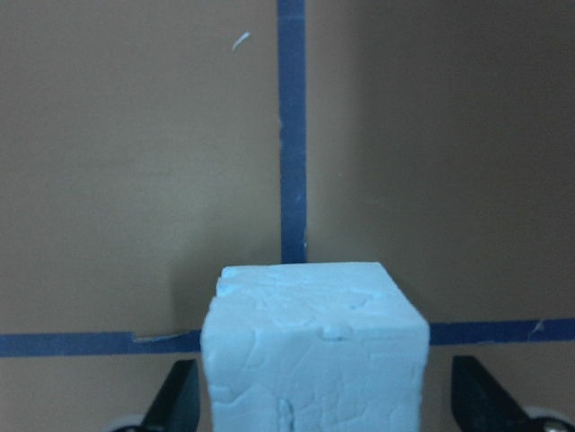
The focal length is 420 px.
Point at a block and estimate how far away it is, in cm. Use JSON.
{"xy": [314, 346], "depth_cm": 10.8}
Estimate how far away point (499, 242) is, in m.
0.167
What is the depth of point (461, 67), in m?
0.154
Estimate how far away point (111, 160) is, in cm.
15.5
